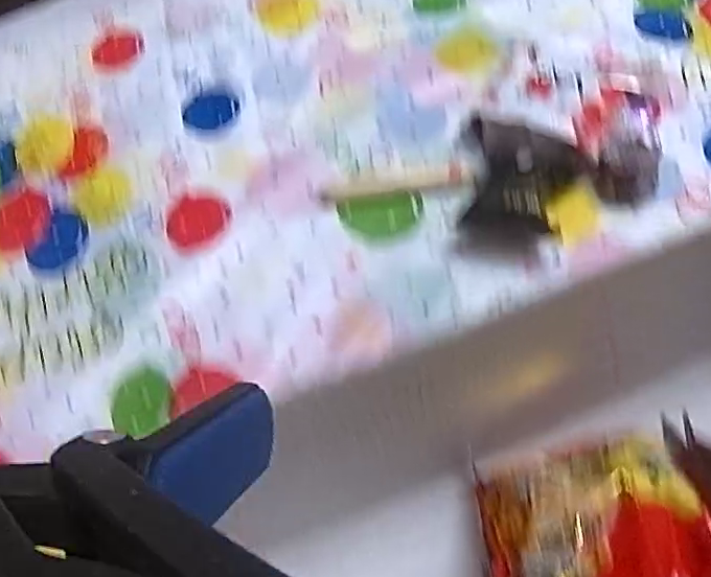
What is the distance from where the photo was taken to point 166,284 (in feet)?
1.35

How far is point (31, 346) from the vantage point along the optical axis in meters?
0.40

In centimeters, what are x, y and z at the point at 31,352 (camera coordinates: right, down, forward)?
(-17.6, 3.7, 39.5)

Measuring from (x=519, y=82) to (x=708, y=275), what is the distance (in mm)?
184

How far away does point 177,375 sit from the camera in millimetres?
379

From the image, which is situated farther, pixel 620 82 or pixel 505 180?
pixel 620 82

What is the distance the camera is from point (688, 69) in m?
0.46

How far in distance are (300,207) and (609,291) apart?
20.7 cm

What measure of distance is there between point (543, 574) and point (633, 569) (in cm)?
3.2

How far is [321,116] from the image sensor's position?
1.536 ft

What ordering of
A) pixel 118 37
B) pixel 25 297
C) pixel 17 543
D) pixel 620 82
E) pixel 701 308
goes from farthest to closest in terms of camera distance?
pixel 118 37 > pixel 620 82 > pixel 25 297 > pixel 701 308 > pixel 17 543

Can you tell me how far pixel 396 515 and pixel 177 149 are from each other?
260mm

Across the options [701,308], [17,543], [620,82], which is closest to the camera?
[17,543]

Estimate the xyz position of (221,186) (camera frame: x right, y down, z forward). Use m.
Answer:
(-0.079, -0.057, 0.445)

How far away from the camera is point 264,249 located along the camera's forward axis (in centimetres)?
41.6

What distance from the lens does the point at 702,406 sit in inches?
13.19

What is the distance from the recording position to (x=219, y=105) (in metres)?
0.48

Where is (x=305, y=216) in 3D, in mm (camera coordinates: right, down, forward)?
(-27, -38, 425)

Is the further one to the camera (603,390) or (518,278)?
(518,278)

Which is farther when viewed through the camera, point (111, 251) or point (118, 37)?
point (118, 37)

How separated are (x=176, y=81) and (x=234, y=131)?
7.2 cm

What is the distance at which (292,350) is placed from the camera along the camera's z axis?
380mm

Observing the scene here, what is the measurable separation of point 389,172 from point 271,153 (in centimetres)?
7.3
